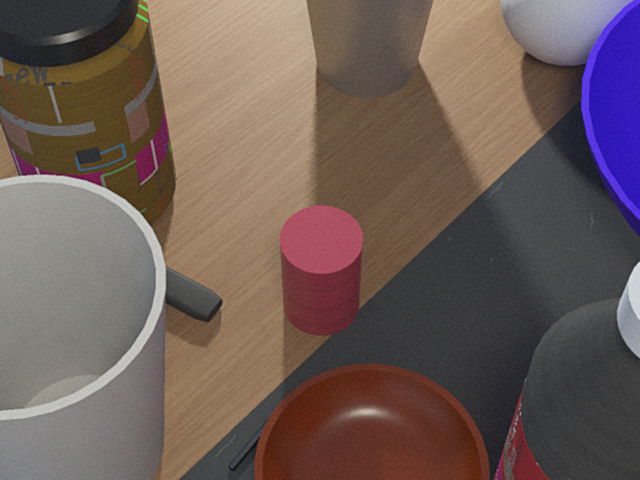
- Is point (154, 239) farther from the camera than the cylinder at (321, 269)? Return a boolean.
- False
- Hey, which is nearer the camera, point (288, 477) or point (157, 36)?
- Point (288, 477).
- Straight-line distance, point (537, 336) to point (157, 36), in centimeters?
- 24.9 cm.
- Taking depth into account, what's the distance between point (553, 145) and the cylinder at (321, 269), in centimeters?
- 15.7 cm.
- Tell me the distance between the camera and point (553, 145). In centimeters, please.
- 53.4 cm.
